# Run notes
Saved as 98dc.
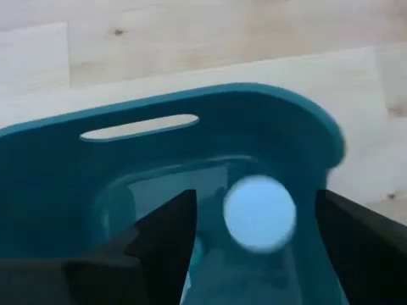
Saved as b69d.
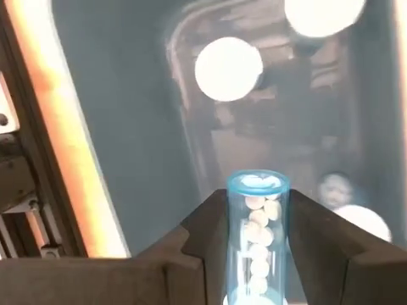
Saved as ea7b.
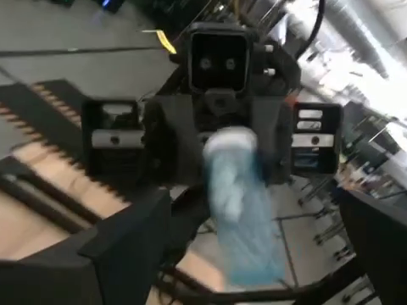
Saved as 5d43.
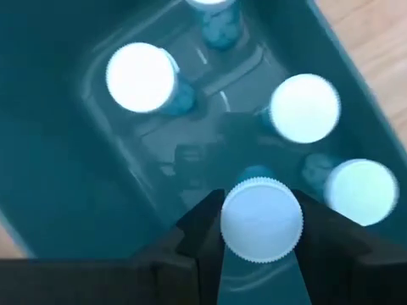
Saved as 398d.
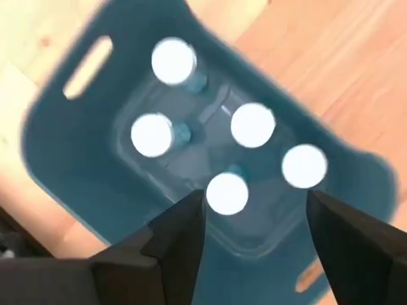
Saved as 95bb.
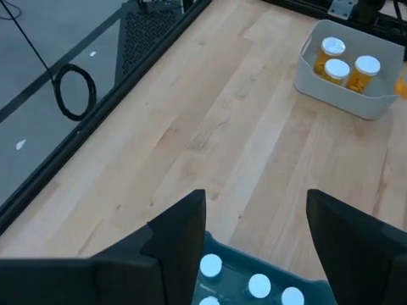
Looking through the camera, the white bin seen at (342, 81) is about 47.6 cm away.
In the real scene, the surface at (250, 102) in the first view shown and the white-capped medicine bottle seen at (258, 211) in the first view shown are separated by 3.9 cm, point to point.
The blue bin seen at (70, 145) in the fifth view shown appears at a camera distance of 20.6 cm.
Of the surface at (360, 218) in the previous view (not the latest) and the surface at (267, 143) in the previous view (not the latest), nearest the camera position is the surface at (360, 218) in the previous view (not the latest).
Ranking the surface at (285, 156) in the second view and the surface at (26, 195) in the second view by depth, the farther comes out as the surface at (26, 195) in the second view.
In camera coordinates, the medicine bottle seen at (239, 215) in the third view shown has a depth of 12.1 cm.
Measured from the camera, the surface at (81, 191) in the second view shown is 24.6 cm away.
